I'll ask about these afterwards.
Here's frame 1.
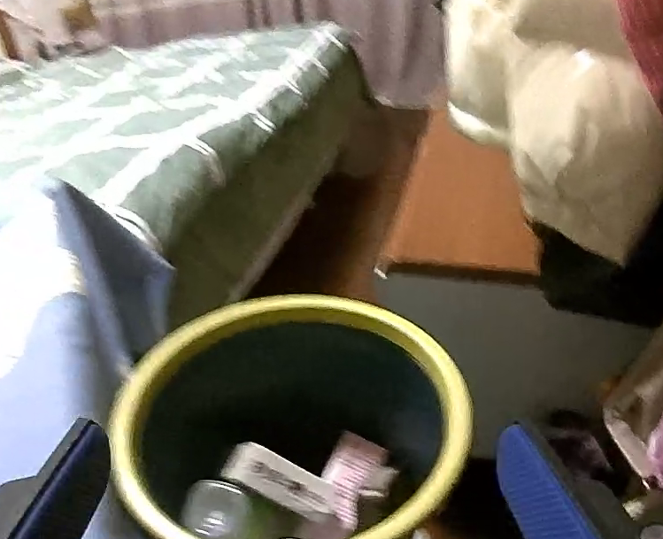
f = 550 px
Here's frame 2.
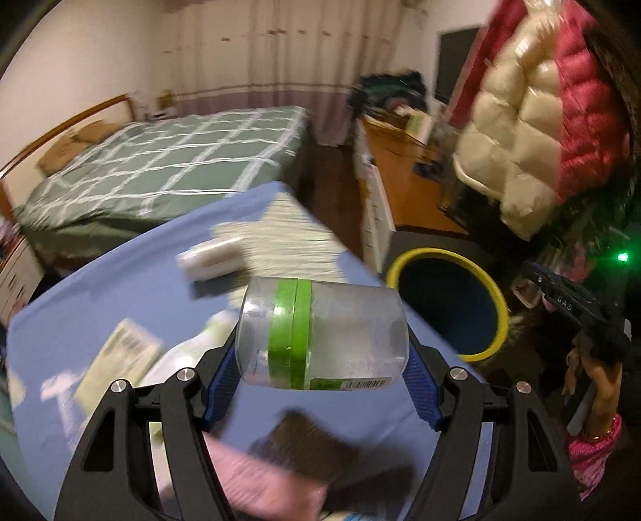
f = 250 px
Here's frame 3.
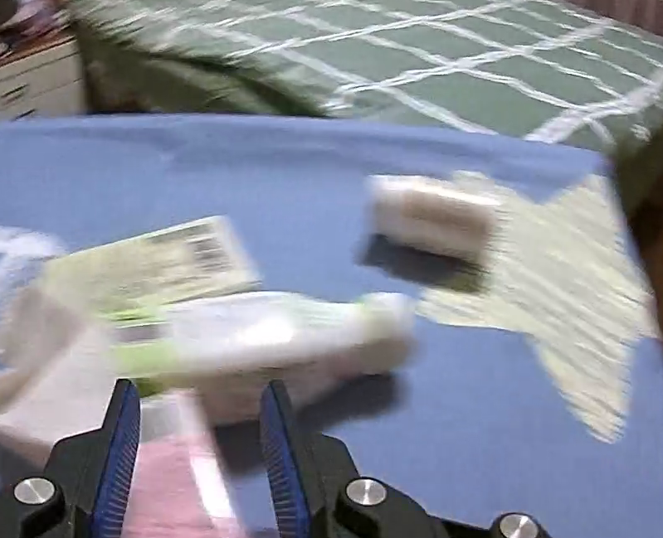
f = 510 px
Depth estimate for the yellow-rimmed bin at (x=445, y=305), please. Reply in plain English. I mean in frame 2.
The yellow-rimmed bin at (x=445, y=305) sits about 49.3 cm away.
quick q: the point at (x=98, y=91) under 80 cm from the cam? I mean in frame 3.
No
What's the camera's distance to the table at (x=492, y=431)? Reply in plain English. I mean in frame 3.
Around 24.3 cm.
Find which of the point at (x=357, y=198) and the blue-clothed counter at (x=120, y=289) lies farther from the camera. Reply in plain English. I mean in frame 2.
The point at (x=357, y=198), it's more distant.
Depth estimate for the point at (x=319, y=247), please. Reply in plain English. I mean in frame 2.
Its depth is about 36.2 cm.
